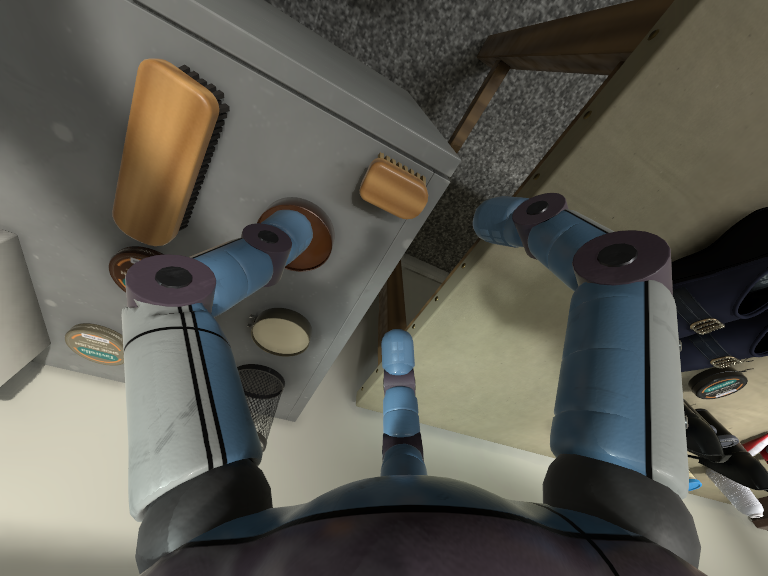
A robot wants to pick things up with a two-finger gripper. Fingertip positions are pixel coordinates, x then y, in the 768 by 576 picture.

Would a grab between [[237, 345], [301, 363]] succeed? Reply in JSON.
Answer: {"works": false, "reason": "misses"}

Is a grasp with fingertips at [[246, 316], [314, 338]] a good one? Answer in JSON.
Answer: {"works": true}

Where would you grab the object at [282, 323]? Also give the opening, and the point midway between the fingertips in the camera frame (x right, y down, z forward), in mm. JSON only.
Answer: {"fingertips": [[246, 317], [314, 338]], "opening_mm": 90, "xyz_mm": [-134, 53, 376]}

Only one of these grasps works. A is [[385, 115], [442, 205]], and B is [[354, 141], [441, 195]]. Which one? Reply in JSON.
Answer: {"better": "B", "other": "slips"}

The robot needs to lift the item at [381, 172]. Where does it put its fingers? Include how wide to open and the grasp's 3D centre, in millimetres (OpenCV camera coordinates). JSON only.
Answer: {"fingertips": [[349, 154], [431, 209]], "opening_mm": 88, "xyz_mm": [8, -92, 254]}

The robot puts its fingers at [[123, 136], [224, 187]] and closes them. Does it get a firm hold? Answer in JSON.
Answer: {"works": true}

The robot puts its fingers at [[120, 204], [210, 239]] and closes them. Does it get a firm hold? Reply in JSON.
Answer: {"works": false, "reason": "off_balance"}

